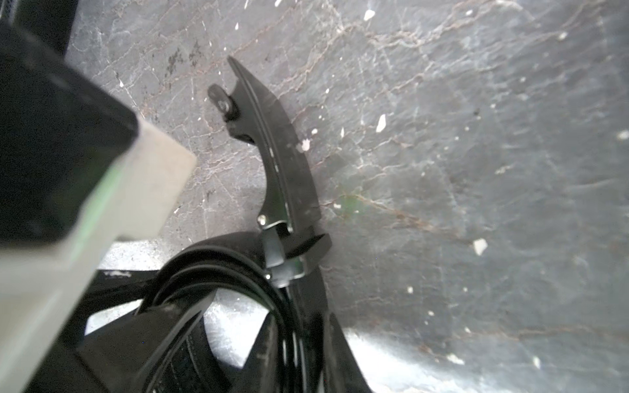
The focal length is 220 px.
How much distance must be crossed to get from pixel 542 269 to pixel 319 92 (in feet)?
0.37

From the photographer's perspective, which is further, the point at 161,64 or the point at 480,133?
the point at 161,64

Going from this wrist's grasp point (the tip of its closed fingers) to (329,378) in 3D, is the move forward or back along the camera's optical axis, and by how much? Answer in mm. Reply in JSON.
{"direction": "back", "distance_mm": 30}

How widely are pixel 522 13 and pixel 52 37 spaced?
30.6cm

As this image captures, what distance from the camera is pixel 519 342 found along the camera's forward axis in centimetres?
8.5

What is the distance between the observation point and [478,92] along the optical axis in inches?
3.33

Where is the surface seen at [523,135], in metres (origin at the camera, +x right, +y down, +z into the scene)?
(0.080, -0.021, 0.081)

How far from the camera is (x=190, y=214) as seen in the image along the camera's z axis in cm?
14.6

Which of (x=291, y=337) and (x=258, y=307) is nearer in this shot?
(x=291, y=337)

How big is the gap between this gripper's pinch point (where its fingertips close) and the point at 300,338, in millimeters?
13

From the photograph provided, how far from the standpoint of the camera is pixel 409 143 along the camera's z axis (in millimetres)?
95

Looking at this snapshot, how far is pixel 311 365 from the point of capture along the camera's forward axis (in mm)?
83

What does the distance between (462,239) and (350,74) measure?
0.08 metres

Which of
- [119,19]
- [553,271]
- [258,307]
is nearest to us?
[553,271]

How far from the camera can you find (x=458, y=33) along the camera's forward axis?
0.281 feet

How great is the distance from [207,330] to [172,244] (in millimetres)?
60

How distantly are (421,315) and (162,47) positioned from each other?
20.8 cm

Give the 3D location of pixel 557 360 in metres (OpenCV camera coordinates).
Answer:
(0.093, 0.056, 0.081)

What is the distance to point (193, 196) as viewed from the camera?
0.14 meters

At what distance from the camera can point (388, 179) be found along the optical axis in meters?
0.10

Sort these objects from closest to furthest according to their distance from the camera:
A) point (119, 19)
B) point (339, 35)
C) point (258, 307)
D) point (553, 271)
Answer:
point (553, 271), point (339, 35), point (258, 307), point (119, 19)

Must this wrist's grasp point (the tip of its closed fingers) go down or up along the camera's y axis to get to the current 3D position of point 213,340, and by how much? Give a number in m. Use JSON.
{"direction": "down", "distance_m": 0.038}

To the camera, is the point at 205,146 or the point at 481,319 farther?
the point at 205,146

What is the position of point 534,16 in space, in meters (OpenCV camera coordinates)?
(0.081, -0.059, 0.077)

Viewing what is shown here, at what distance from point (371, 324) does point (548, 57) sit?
119mm

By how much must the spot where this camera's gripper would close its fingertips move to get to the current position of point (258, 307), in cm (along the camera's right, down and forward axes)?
(-2.8, 1.0, 3.5)

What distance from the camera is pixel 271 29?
115mm
